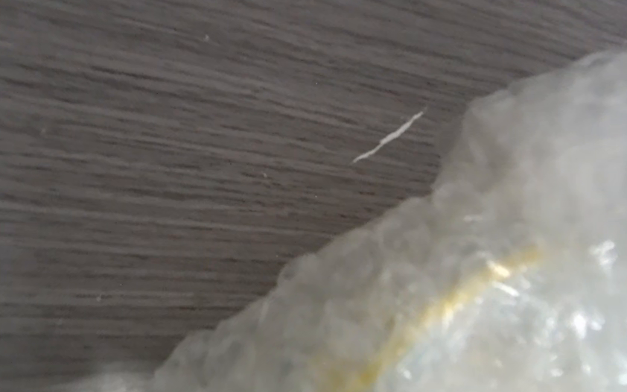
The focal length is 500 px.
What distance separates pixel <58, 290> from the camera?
9.7 cm
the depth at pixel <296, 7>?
11.1 cm
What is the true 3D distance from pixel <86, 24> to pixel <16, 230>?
4.0 cm
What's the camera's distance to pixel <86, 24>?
9.1 cm
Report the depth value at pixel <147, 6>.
9.5 cm
